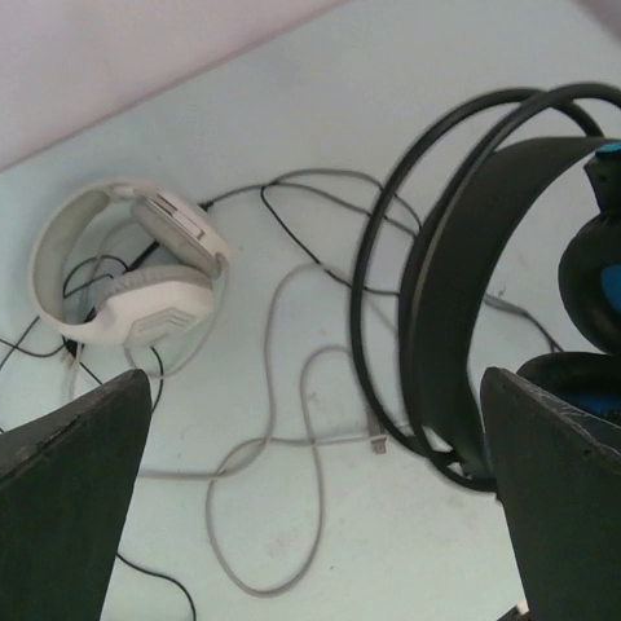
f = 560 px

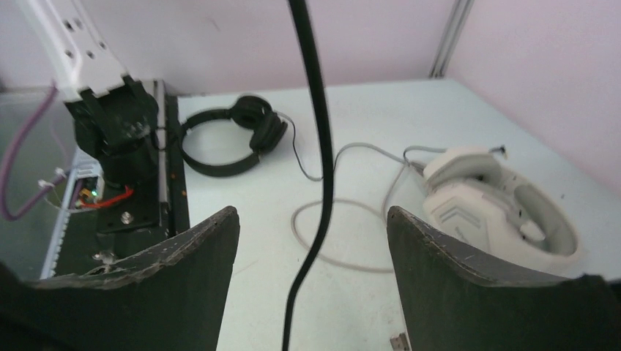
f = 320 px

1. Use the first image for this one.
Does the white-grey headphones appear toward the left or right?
left
